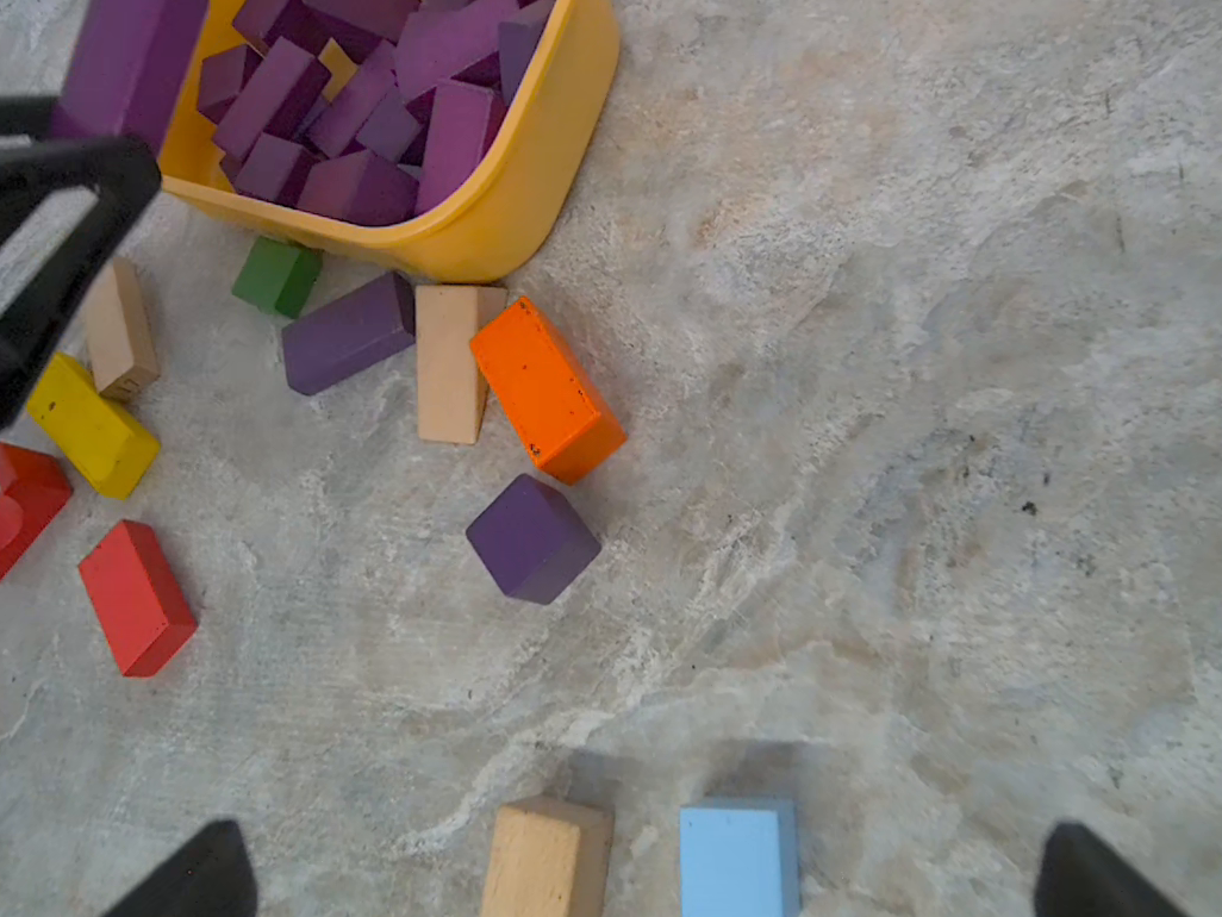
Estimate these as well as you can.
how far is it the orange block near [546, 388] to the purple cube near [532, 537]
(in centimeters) 5.3 cm
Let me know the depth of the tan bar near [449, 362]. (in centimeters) 34.7 cm
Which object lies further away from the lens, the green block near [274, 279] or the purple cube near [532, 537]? the green block
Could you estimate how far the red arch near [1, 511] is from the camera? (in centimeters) 41.0 cm
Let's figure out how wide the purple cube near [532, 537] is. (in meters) 0.038 m
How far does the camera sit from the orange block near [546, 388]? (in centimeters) 31.1 cm
